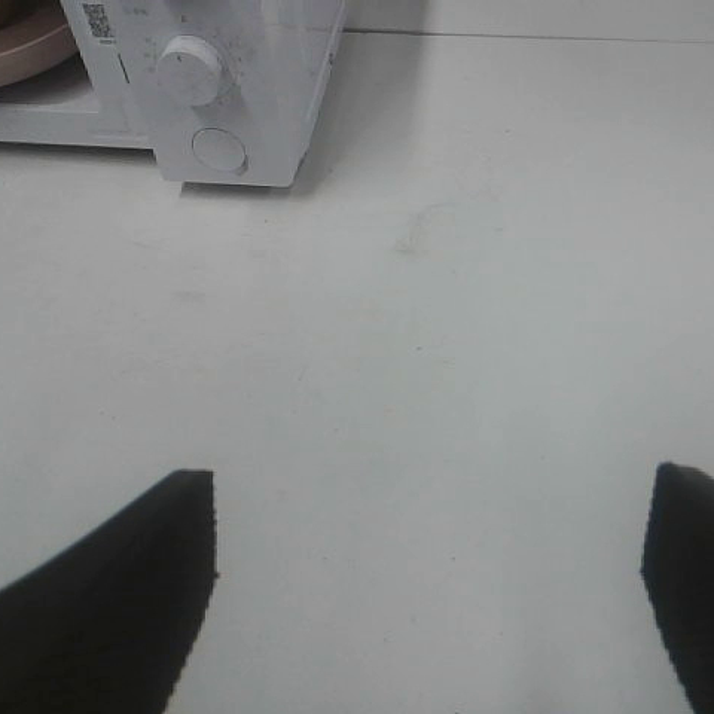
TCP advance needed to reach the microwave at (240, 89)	0.384 m.
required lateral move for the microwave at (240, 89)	Left.
